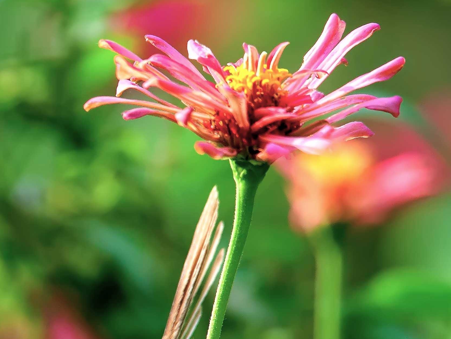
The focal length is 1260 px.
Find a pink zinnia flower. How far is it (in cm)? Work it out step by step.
Position in the image: (254, 96)
Opposite edges: (90, 99), (400, 99)
Size in pixels = 400 - 90 = 310 px
Actual size ≈ 7.4 cm
Distance = focal length · actual size / size in pixels = 1260 · 7.4 / 310 = 30.1 cm
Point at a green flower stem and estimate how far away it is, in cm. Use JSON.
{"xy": [213, 333], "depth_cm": 29.0}
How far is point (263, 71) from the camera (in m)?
0.314
